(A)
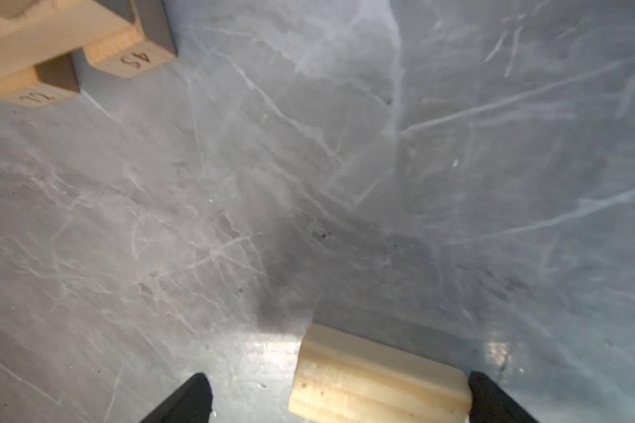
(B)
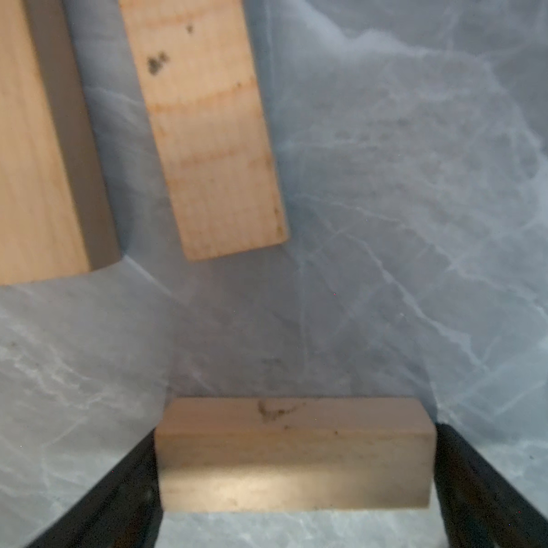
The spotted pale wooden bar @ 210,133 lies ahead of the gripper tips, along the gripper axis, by 0.9 centimeters.
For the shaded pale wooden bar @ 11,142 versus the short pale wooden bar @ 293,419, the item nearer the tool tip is the short pale wooden bar.
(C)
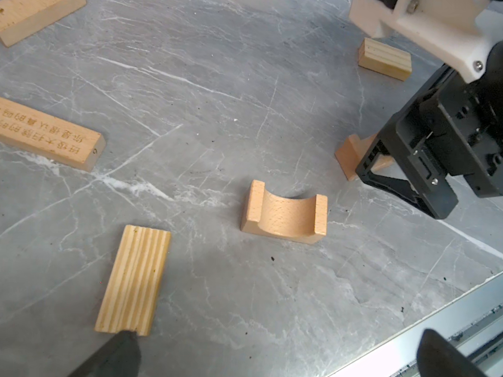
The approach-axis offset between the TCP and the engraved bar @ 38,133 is 13.2 centimeters.
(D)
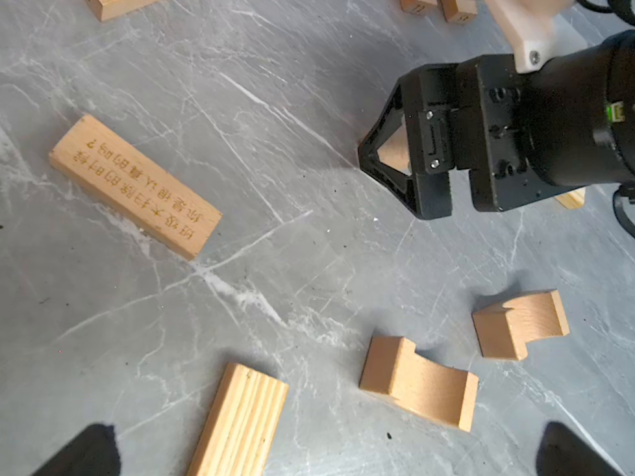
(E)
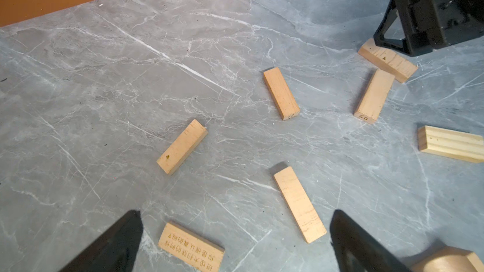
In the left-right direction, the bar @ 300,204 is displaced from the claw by 7.6 centimeters to the right.
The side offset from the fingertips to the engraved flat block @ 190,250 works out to 4.9 centimeters to the left.
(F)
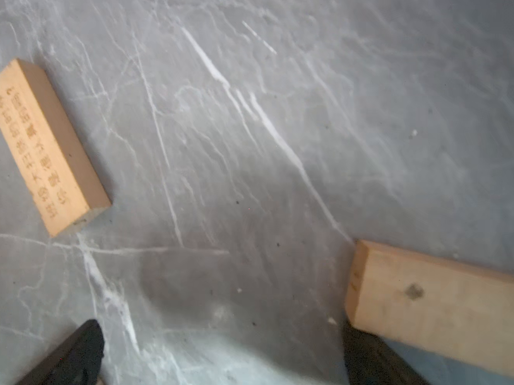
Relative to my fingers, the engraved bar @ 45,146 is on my left.
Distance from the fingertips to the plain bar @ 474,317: 8.0 centimeters.
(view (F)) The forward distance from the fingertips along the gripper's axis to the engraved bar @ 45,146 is 4.9 centimeters.
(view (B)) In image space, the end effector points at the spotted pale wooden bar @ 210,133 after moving up.
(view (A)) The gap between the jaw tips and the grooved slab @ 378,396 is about 1.5 centimeters.
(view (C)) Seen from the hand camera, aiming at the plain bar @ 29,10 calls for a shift up.
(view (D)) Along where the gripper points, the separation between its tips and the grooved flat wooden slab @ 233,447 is 6.8 centimeters.
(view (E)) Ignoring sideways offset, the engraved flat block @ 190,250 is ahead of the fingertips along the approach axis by 7.1 centimeters.
